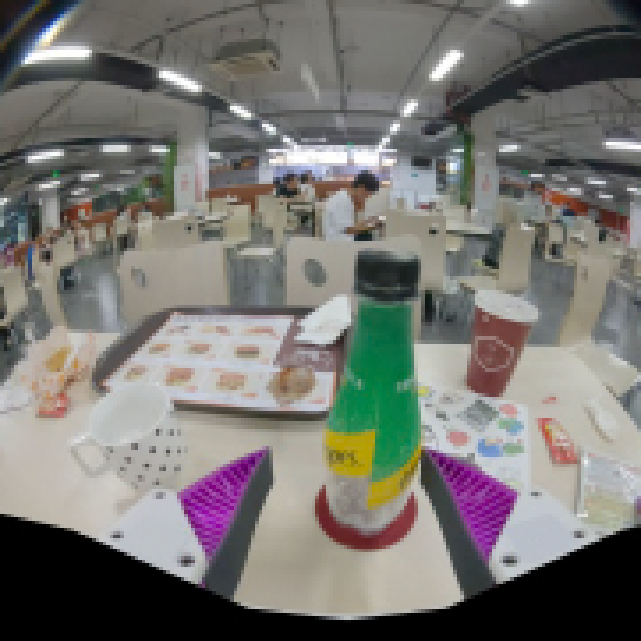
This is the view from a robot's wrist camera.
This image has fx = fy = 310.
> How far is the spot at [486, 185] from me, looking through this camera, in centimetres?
545.5 cm, roughly.
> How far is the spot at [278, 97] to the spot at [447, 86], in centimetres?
Around 357.3 cm.
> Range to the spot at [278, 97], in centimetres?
Approximately 536.7 cm.
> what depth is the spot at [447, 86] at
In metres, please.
4.473 m.
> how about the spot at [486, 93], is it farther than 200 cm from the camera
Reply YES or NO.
YES
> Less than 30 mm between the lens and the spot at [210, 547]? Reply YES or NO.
NO
